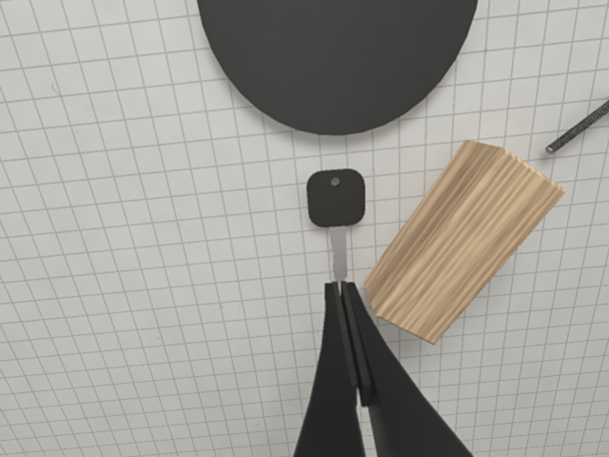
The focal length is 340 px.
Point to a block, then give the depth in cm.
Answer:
(459, 238), 12.4 cm

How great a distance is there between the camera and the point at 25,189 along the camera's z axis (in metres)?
0.145

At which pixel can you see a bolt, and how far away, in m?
(579, 129), 0.136 m

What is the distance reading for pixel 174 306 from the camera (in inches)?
6.55

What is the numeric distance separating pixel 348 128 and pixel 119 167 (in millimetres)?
96

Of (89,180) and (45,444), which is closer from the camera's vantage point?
(89,180)

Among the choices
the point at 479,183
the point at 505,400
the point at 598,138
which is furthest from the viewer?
the point at 505,400

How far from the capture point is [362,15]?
121 millimetres

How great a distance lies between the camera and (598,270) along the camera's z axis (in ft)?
0.538

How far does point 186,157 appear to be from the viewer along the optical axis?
0.464 feet

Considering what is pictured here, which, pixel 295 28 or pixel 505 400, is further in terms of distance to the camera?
pixel 505 400

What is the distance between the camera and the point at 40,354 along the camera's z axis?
175mm

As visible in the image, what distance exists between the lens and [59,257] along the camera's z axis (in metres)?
0.156

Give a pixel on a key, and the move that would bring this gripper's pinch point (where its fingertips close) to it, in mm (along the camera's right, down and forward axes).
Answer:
(337,208), offset (3, -28, 37)

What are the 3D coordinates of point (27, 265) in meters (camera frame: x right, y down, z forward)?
(-0.128, 0.017, 0.157)

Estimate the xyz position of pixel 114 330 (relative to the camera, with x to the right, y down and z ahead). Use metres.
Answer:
(-0.095, 0.051, 0.171)

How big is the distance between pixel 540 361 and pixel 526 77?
0.145m

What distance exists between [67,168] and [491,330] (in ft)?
0.698

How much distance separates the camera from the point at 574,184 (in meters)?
0.149

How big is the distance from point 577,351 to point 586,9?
0.529ft
